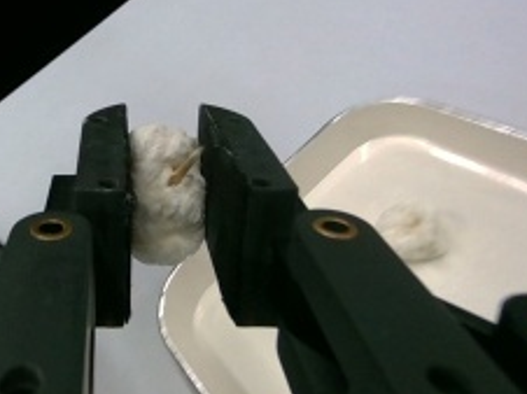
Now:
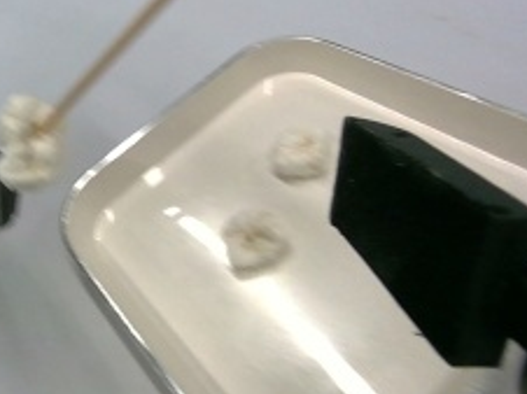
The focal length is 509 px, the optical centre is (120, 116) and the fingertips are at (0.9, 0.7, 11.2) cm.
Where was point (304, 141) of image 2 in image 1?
[411, 220]
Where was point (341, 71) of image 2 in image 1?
[445, 133]
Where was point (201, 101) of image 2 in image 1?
[292, 174]
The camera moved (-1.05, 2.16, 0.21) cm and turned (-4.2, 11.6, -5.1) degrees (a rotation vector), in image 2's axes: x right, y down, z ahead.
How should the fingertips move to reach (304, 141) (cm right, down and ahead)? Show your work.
Same point in image 1: (411, 220)
Lens distortion: small
With the camera's turn undone = (411, 220) rotated by (4.2, -11.6, 5.1) degrees = (277, 193)
Shift in y = 193 − 141 = 52 px
Pixels from centre = 193 − 116 = 77 px
Depth = (focal length × move down − pixels from centre × move ahead) / shift = (509 × 2.16 − 77 × 0.21) / 52 = (1099.44 − 16.17) / 52 = 1083.27 / 52 = 20.8 cm
Right of the camera = (x − centre x) × depth / focal length = (304 − 120) × 20.8 / 509 = 7.5 cm
Down from the camera = (y − centre y) × depth / focal length = (141 − 116) × 20.8 / 509 = 1.0 cm
Offset = (right, down, depth) − fingertips = (7.5, 1.0, 20.8) − (0.9, 0.7, 11.2) = (6.6, 0.3, 9.6) cm
Would the fingertips close on that exact spot? no
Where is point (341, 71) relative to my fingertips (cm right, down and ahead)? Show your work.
Same point in image 1: (445, 133)
Lens distortion: small
With the camera's turn undone = (445, 133) rotated by (4.2, -11.6, 5.1) degrees = (314, 117)
Shift in y = 117 − 71 = 46 px
Pixels from centre = 117 − 116 = 1 px
Depth = (focal length × move down − pixels from centre × move ahead) / shift = (509 × 2.16 − 1 × 0.21) / 46 = (1099.44 − 0.21) / 46 = 1099.23 / 46 = 23.9 cm
Right of the camera = (x − centre x) × depth / focal length = (341 − 120) × 23.9 / 509 = 10.4 cm
Down from the camera = (y − centre y) × depth / focal length = (71 − 116) × 23.9 / 509 = -2.1 cm
Offset = (right, down, depth) − fingertips = (10.4, -2.1, 23.9) − (0.9, 0.7, 11.2) = (9.5, -2.8, 12.7) cm
Would the fingertips close on that exact spot? no
